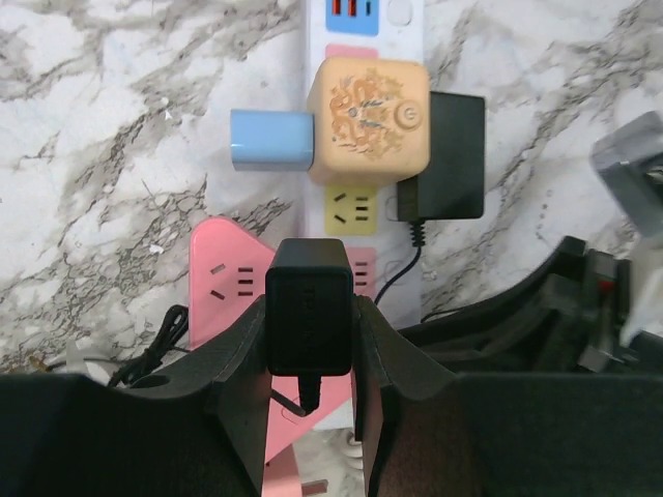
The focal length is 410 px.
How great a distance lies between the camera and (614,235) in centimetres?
34.0

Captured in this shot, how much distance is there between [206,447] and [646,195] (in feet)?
0.514

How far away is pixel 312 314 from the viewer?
0.134 m

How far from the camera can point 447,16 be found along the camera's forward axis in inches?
11.68

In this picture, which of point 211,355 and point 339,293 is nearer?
point 211,355

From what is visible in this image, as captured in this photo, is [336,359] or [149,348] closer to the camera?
[336,359]

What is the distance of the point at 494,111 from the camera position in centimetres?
30.9

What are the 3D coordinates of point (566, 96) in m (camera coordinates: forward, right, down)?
(0.323, 0.186, -0.126)

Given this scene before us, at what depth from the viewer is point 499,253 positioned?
317 mm

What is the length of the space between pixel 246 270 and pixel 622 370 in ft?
0.564

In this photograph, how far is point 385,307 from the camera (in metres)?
0.283

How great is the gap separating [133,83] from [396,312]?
22.9 centimetres

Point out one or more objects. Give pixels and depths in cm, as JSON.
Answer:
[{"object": "black plug", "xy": [308, 311], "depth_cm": 13.4}]

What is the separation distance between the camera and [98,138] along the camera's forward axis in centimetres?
25.1

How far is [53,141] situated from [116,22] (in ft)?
0.275

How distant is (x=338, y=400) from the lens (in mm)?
233

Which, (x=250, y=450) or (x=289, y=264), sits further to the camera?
(x=289, y=264)

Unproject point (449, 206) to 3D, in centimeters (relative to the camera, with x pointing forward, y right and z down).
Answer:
(23.6, 6.6, -2.7)
